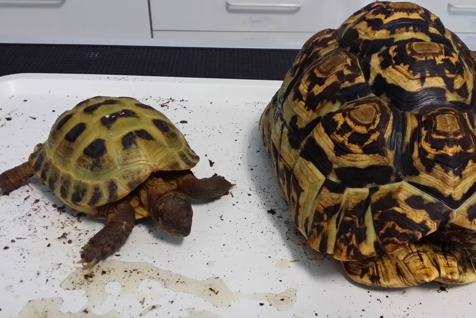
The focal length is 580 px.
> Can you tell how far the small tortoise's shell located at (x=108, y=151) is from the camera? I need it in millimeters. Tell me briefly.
Looks like 496 millimetres.
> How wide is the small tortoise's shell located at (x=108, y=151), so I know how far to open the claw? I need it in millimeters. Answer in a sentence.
It's about 109 millimetres across.
